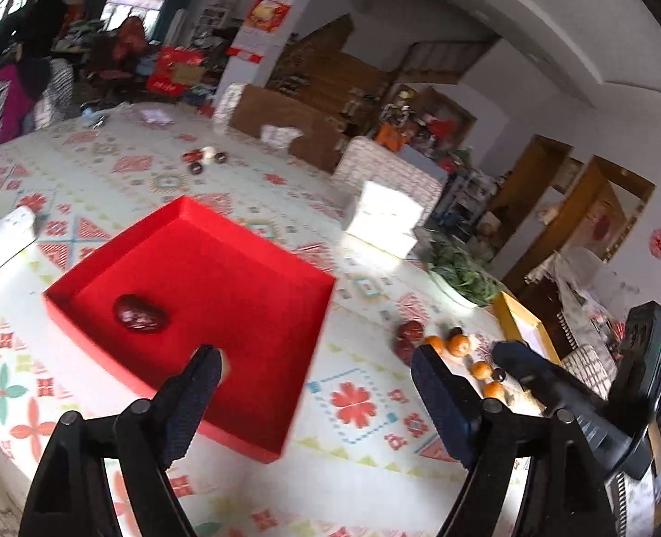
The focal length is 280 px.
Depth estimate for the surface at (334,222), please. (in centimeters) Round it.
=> roughly 56 centimeters
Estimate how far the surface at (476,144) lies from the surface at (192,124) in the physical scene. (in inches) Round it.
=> roughly 193 inches
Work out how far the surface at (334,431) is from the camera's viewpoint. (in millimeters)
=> roughly 234 millimeters
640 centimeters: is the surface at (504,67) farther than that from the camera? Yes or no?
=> no
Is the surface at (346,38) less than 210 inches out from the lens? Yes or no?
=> yes
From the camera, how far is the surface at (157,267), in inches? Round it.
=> roughly 11 inches
